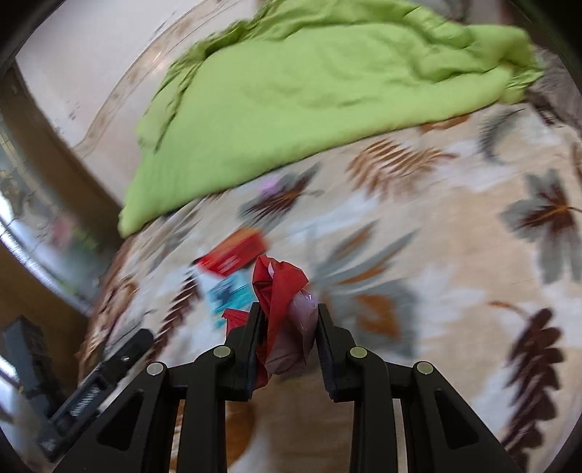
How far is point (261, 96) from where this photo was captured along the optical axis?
38.7 centimetres

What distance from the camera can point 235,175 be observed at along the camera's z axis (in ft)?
1.369

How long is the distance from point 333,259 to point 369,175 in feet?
0.435

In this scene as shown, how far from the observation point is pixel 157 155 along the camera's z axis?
477 mm

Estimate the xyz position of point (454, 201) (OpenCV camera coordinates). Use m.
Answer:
(0.154, -0.046, 0.158)

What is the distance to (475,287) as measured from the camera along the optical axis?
11.9cm

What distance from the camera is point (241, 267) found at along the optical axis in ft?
0.785

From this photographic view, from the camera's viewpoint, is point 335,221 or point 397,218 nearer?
point 397,218

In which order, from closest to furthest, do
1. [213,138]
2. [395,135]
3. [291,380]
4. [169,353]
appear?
[291,380]
[169,353]
[395,135]
[213,138]

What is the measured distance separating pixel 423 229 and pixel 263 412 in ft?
0.665

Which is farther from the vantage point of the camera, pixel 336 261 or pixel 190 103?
pixel 190 103

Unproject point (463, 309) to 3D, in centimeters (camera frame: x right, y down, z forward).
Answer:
(12.3, 4.1, 11.6)

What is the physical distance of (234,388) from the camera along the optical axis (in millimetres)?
66

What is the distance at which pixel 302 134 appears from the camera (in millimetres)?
355

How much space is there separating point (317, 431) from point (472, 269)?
0.536 feet

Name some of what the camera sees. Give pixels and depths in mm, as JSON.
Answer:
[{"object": "bed", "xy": [455, 233], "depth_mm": 147}, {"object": "crumpled red wrapper", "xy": [282, 291], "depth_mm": 104}]

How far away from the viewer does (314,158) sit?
1.145 ft

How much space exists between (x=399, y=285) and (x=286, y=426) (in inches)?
5.41
